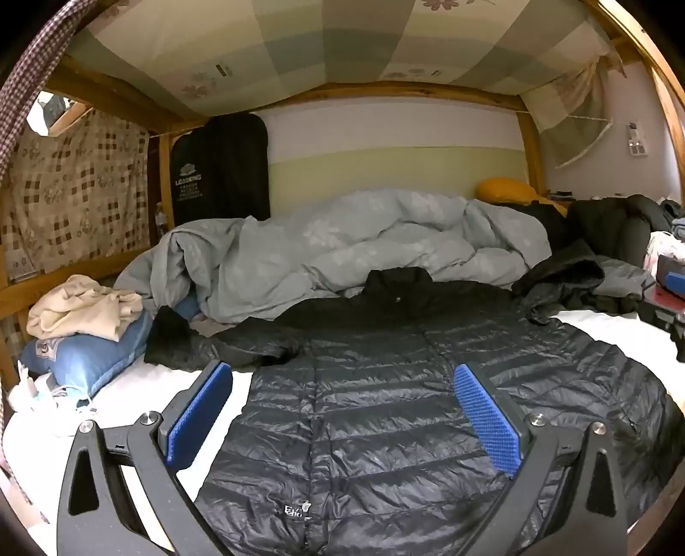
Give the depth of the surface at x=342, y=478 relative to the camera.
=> 0.182 metres.
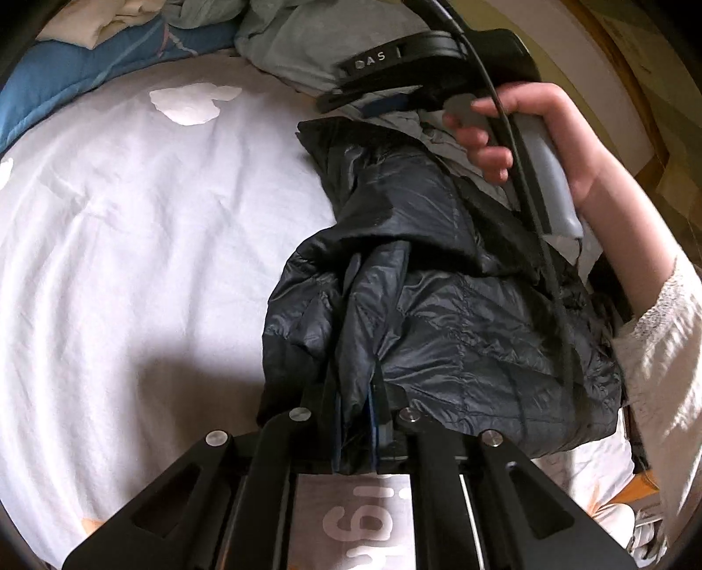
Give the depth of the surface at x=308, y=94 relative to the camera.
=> 0.335 metres.
